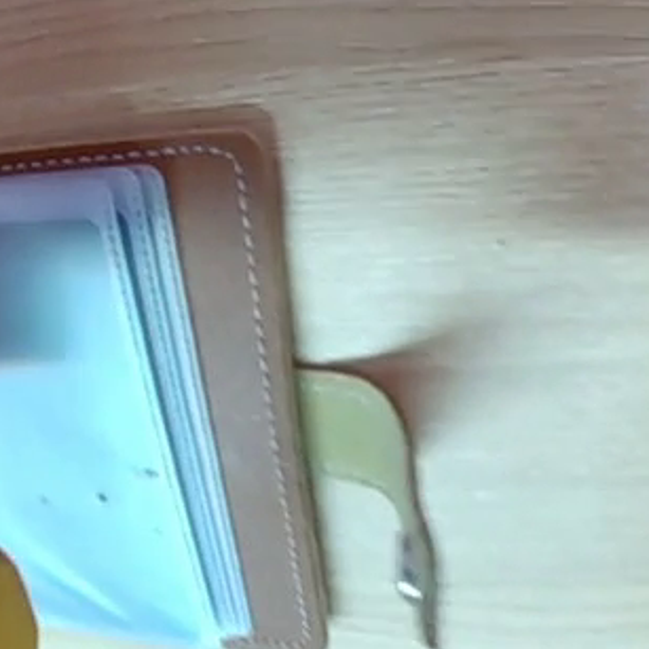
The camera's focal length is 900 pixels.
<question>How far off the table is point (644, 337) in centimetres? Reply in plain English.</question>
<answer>Measured up from the table, point (644, 337) is at 0.0 centimetres.</answer>
